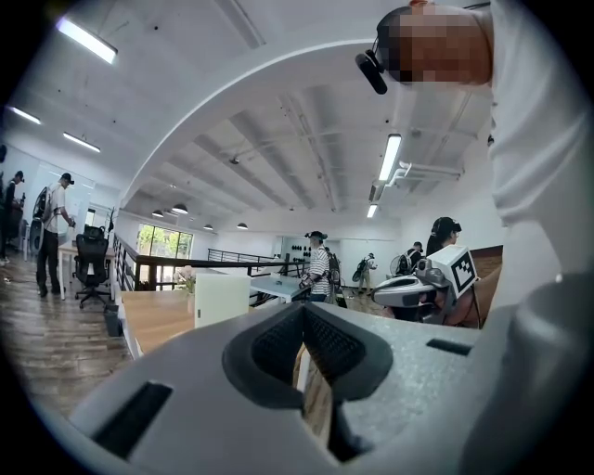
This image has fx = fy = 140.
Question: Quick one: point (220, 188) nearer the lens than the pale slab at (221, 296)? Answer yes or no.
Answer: No.

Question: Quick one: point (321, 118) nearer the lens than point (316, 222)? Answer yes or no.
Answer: Yes.

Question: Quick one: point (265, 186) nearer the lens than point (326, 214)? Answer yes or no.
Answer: Yes.

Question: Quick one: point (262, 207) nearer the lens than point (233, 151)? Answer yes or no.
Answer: No.

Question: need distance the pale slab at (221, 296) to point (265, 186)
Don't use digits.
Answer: Five hundred forty-eight centimetres.

